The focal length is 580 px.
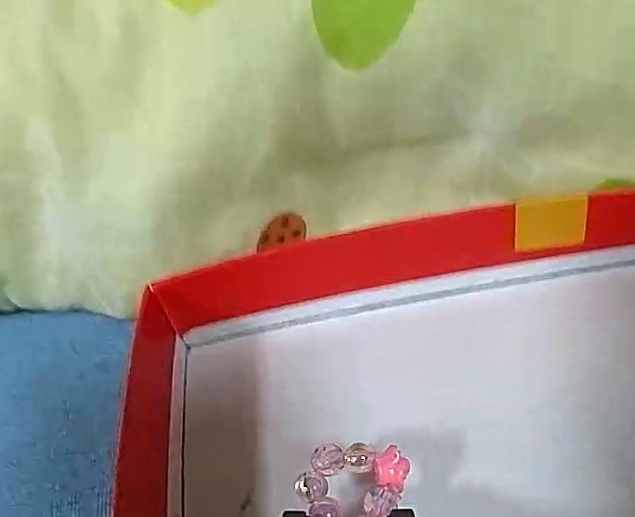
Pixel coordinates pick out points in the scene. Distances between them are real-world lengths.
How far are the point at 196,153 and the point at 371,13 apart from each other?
2.61 inches

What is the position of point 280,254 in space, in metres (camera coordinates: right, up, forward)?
(-0.011, 0.001, 0.169)

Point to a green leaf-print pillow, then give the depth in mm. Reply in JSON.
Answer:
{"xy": [340, 66], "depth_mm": 165}

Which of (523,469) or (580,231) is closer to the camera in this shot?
(523,469)

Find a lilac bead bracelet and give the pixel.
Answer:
(355, 487)

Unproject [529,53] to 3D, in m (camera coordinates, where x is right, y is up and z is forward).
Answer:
(0.063, 0.066, 0.162)

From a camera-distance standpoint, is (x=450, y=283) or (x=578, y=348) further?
(x=450, y=283)

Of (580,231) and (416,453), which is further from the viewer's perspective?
(580,231)

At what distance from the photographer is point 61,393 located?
183 millimetres

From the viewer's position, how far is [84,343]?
0.649 feet

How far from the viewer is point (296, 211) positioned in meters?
0.192

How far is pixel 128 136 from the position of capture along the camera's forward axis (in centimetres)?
16.8

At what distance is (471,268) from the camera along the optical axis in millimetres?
178

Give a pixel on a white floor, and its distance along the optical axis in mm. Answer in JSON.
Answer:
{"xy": [558, 425], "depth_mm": 139}

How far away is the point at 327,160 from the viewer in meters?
0.184

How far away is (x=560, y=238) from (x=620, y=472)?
78mm

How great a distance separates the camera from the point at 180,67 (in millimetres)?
163

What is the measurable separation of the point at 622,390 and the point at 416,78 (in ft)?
0.360

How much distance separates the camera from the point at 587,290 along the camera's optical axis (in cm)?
17.0

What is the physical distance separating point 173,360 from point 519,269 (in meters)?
0.113
